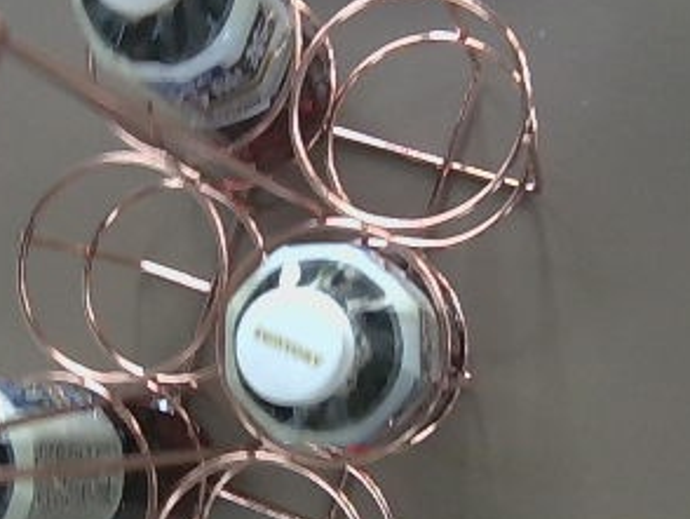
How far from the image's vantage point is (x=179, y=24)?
34.4 cm

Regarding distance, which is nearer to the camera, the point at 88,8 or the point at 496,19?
the point at 88,8

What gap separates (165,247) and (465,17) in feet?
0.580

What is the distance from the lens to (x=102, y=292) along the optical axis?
0.527m

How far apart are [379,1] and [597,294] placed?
0.168 m

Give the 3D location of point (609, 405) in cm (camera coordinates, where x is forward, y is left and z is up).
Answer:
(47.7, -11.3, -6.3)

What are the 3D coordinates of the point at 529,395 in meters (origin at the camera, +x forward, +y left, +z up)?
(0.484, -0.081, -0.060)

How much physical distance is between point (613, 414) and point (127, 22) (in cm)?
26.8

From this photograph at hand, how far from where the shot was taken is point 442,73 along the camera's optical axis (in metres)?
0.507

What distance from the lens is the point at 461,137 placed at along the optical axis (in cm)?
50.2

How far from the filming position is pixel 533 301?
0.488 m

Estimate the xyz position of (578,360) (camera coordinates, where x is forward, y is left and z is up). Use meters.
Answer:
(0.482, -0.101, -0.044)

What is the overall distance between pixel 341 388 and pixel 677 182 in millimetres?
225

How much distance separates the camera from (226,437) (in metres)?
0.506

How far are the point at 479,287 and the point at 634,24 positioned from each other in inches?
5.25

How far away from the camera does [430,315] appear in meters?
0.371

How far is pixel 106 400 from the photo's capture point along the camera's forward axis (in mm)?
411

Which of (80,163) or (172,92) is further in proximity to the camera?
(80,163)

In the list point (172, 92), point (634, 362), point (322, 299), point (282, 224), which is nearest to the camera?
point (322, 299)

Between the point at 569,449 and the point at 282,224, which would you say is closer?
the point at 569,449

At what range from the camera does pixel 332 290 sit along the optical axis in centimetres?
32.9

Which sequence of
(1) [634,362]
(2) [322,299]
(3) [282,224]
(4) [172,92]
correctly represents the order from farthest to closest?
1. (3) [282,224]
2. (1) [634,362]
3. (4) [172,92]
4. (2) [322,299]

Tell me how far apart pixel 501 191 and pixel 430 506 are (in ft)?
0.473
